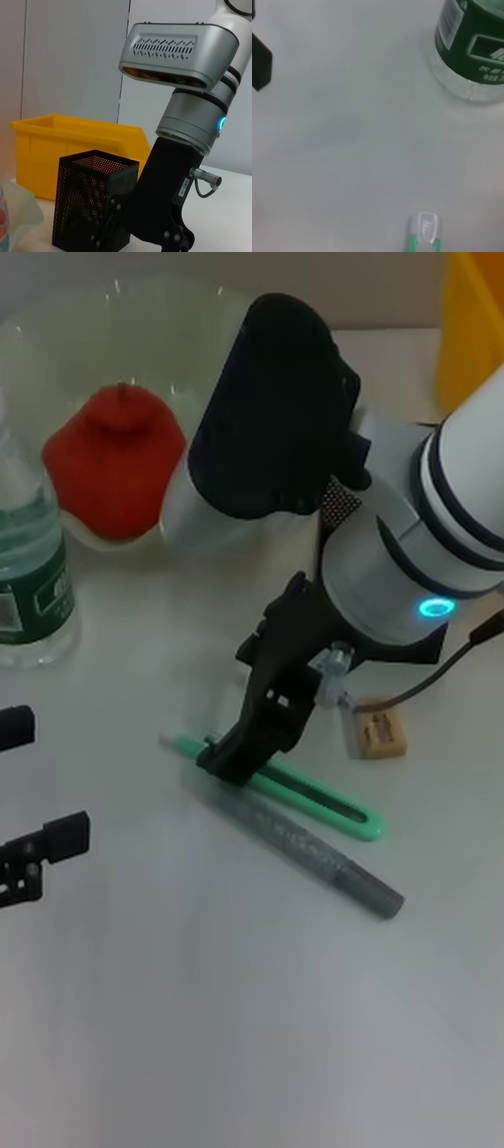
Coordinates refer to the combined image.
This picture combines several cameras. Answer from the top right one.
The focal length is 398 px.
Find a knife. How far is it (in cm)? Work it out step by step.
Position in the image: (424, 233)
Endpoints: (408, 232), (438, 232)
Size in the image = 438 - 408 = 30 px
Actual size: about 1.5 cm
Distance = focal length * actual size / size in the image = 398 * 1.5 / 30 = 19.9 cm
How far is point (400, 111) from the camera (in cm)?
23.8
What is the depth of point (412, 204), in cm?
21.2
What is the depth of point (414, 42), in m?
0.261
